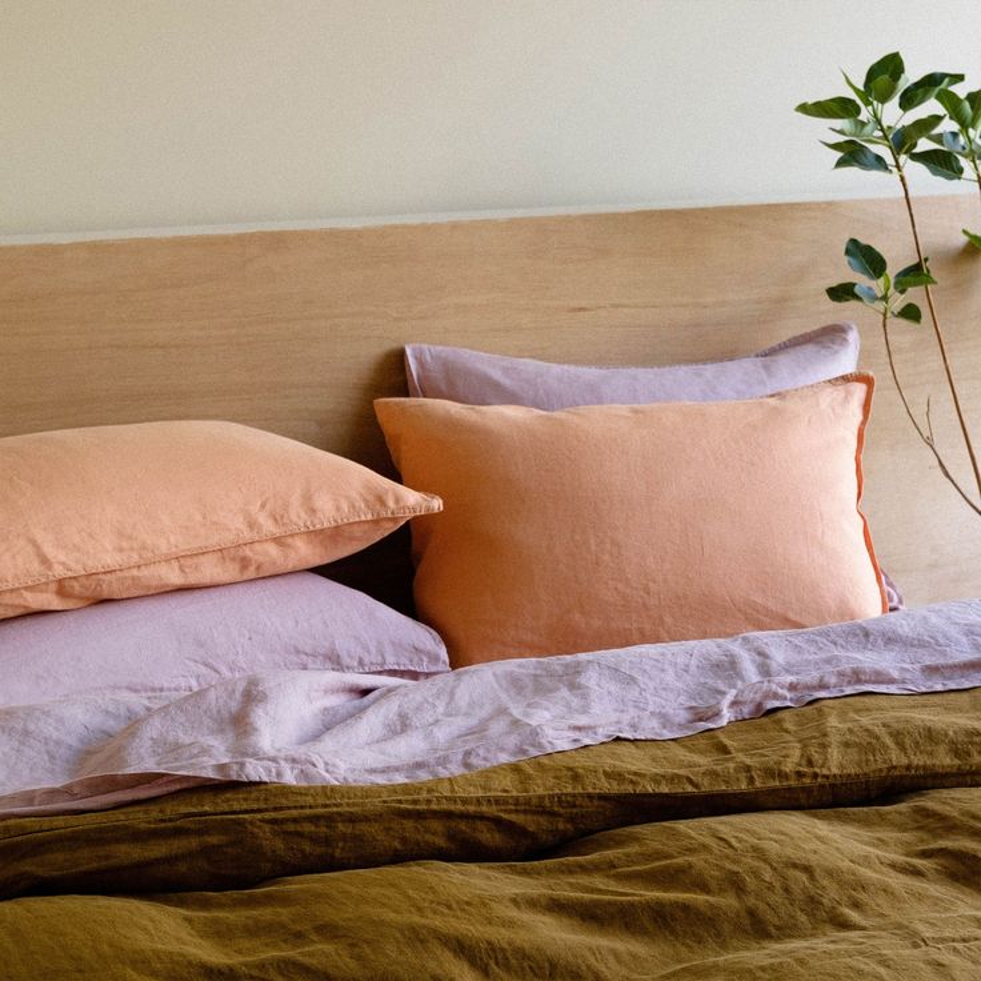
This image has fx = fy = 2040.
### Distance from camera: which is greater, the orange linen pillow at pixel (639, 519) or the point at (948, 391)?
the point at (948, 391)

### Distance from camera: which is greater, the lavender pillow at pixel (633, 383) or the point at (687, 749)?
the lavender pillow at pixel (633, 383)

### What distance is the green leaf at pixel (831, 108) from the camera at in centimeters? No need to be exact. Say it as you would aloud.
three hundred five centimetres

### Measure the green leaf at pixel (831, 108) to the orange linen pillow at pixel (639, 519), straight line. Give it in centimeters. No need to be exact. Say it as you would aloud.
seventy-four centimetres

### Looking at this photo, what's the depth of the point at (323, 240) in centimeters? No need to be exact. Say it as you would aloud.
three hundred nine centimetres

### Depth reading at the point at (656, 415) in centimeters? No need to be exact. Say it as you would aloud.
two hundred eighty-six centimetres

